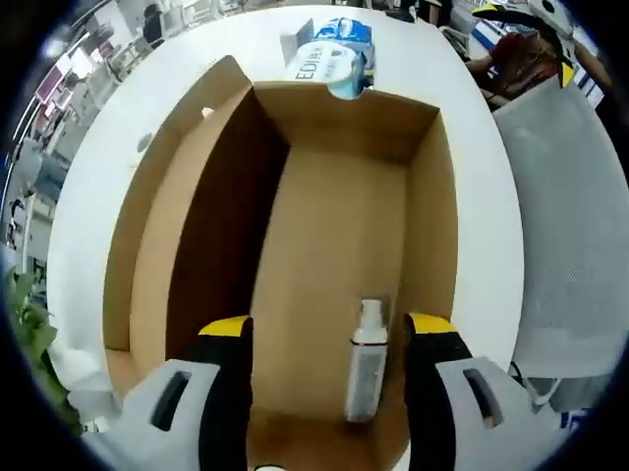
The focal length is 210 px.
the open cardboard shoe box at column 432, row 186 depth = 14 cm.
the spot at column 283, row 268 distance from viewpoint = 18 cm.
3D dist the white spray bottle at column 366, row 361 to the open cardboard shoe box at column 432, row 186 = 14 cm.
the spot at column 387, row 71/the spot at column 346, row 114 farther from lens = The spot at column 387, row 71.
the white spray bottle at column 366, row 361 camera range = 13 cm.
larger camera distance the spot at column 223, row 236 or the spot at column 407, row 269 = The spot at column 407, row 269.
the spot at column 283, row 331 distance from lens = 16 cm.
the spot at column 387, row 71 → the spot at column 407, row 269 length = 31 cm.
